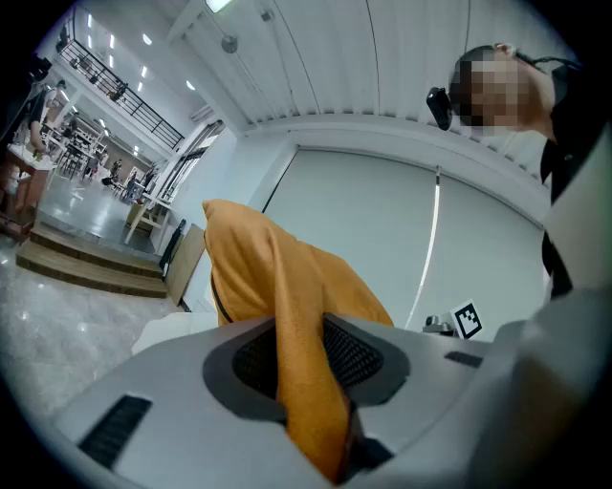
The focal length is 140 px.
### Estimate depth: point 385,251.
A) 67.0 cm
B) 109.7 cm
B

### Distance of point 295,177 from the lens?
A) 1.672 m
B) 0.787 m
A

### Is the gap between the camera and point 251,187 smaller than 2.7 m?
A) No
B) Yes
B

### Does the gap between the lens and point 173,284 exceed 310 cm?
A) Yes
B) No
B

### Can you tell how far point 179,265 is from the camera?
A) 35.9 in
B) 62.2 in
B

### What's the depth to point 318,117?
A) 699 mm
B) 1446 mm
B

